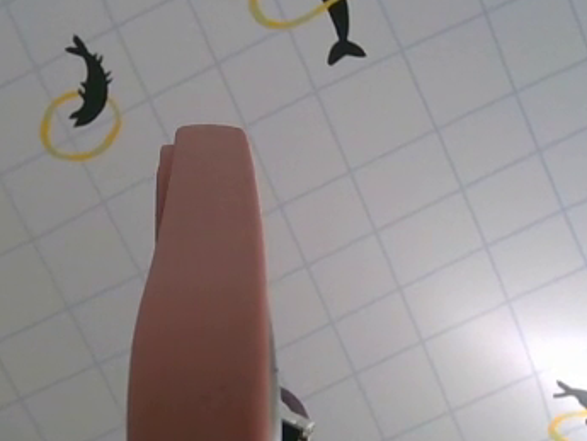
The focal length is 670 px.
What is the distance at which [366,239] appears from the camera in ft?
2.29

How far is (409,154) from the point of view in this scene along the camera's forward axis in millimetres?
699

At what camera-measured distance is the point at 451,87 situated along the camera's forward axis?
27.62 inches

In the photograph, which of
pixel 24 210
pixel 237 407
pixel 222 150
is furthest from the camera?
pixel 24 210

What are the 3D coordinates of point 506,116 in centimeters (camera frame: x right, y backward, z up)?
(21.1, -71.4, 10.3)

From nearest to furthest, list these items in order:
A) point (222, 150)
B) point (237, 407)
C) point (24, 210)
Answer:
1. point (237, 407)
2. point (222, 150)
3. point (24, 210)

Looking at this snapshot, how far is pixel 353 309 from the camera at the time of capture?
699 mm

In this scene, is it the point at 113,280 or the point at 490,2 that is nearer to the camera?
the point at 113,280

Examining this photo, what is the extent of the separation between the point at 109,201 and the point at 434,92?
34.2cm

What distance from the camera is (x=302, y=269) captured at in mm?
687

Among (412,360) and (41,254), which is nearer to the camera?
(41,254)

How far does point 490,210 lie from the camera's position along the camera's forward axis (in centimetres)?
71.8

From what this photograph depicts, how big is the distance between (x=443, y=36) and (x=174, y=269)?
67.8 cm

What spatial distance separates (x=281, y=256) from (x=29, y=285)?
0.26 meters

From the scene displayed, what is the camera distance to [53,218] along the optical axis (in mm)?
636

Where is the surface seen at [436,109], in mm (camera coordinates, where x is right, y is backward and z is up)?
(140, -700, 109)

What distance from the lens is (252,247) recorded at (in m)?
0.07

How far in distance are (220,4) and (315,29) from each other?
0.10 metres

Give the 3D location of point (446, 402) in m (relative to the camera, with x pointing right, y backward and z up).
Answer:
(0.161, -0.725, -0.194)

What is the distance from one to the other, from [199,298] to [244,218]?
0.050 ft

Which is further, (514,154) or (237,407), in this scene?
(514,154)

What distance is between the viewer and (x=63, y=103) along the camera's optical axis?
0.63 meters

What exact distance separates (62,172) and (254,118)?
197mm
